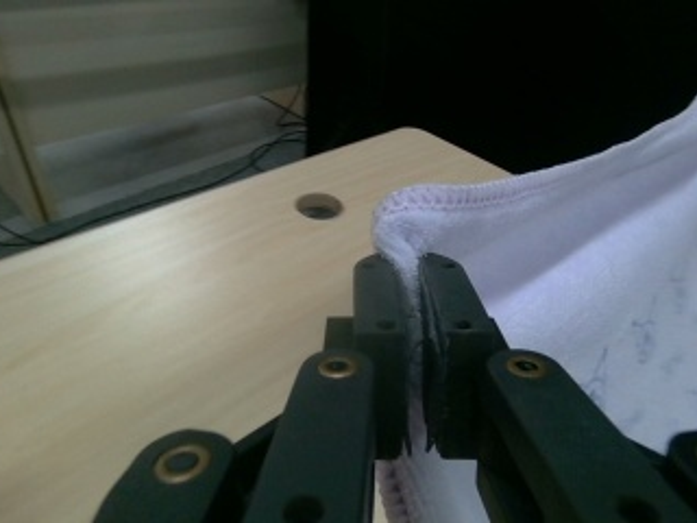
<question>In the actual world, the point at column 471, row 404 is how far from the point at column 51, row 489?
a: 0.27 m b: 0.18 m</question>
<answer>a</answer>
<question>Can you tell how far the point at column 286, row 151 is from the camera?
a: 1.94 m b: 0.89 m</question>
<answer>a</answer>
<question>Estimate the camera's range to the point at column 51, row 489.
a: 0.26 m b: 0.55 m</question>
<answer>a</answer>
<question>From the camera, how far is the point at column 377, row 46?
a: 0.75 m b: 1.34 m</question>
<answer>b</answer>
